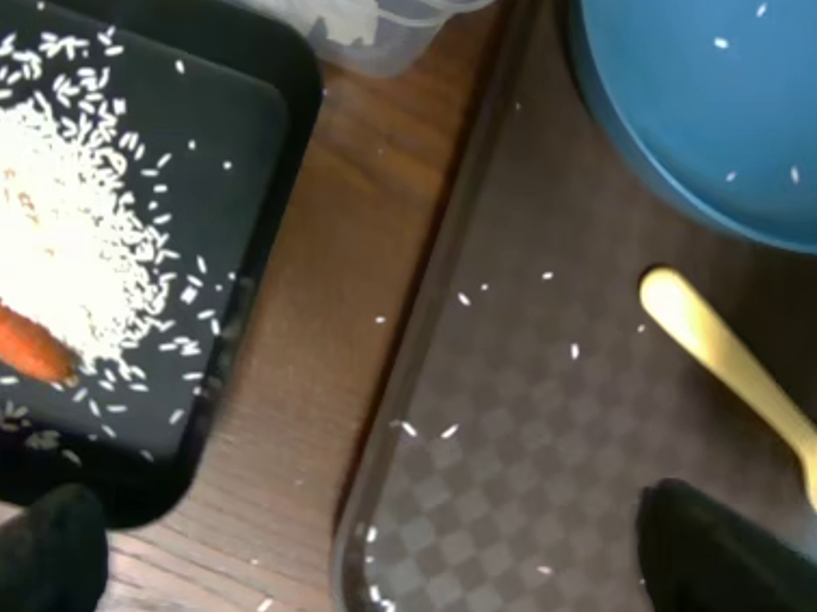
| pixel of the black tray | 236,139 |
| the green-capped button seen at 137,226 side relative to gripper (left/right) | Not in view |
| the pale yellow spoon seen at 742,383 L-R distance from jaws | 6.6 inches to the right |
